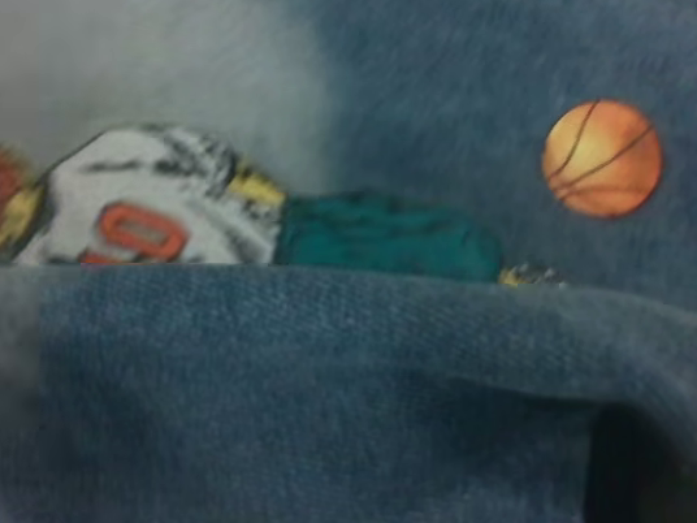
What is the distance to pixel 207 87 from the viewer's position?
22.5 centimetres

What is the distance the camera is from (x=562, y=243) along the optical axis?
20.8 centimetres

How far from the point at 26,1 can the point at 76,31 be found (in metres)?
0.018

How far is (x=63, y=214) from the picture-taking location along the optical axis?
0.217m

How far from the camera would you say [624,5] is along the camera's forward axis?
0.730 ft

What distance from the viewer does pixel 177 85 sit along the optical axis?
226 mm

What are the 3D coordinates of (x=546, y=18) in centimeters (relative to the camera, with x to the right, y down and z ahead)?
(5.6, -6.9, 22.3)

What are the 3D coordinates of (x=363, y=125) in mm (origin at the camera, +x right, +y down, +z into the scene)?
(4, -38, 219)

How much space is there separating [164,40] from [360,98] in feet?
0.195

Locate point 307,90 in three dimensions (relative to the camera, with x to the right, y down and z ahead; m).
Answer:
(-0.012, -0.048, 0.223)

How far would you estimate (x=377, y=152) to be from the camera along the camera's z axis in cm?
21.7

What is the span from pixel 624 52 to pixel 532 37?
0.026 meters

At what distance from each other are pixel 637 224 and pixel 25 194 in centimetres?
16.5

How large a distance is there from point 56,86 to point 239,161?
0.058 meters

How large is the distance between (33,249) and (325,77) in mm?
92

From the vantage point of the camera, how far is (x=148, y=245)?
0.699ft

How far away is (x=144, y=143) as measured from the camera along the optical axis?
0.222 meters

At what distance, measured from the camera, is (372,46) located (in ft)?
0.738
